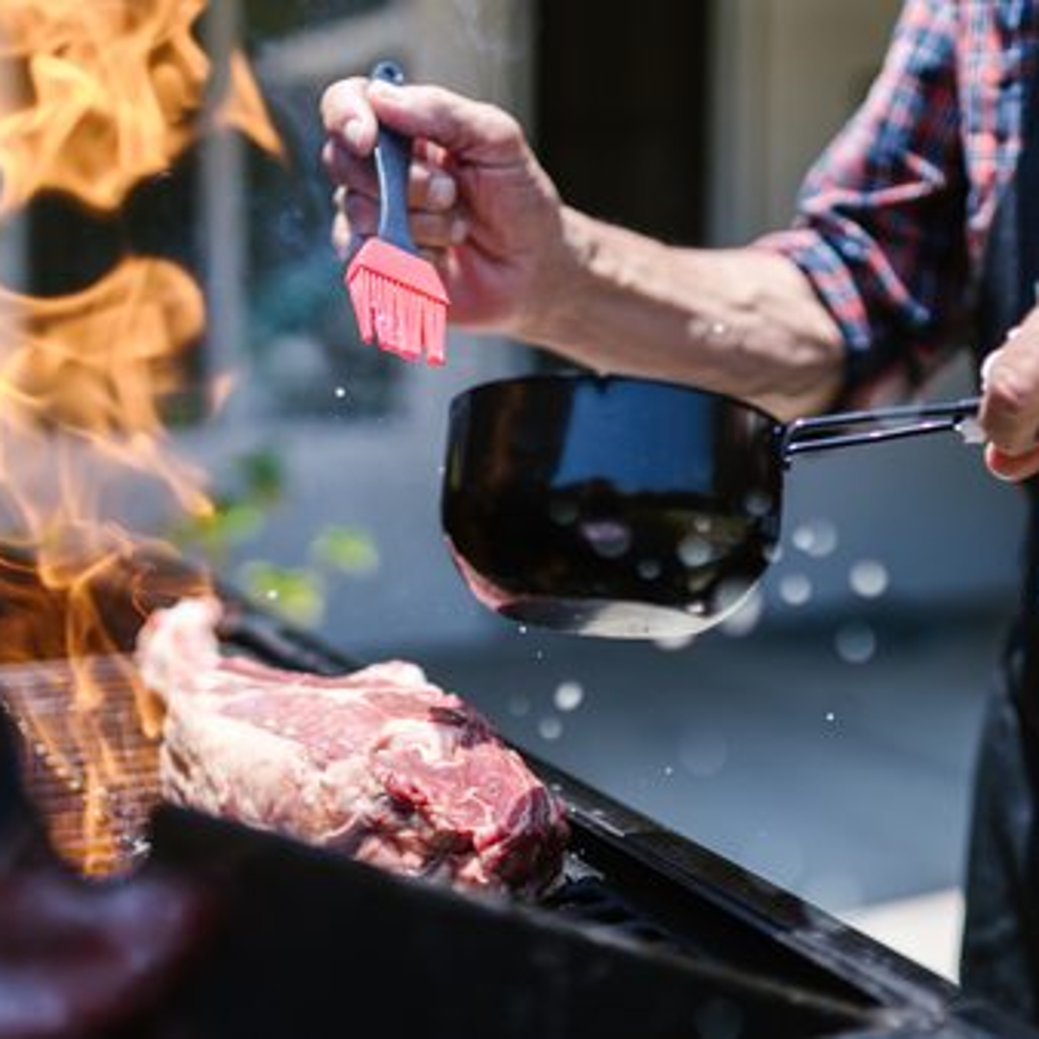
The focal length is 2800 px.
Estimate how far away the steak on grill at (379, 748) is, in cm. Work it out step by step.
Edges: (140, 678), (568, 819)
Physical span ≈ 18.2 cm
Apparent span = sqrt((568 - 140)^2 + (819 - 678)^2) = 451 px
Depth = focal length * physical span / apparent span = 2800 * 18.2 / 451 = 113.0 cm
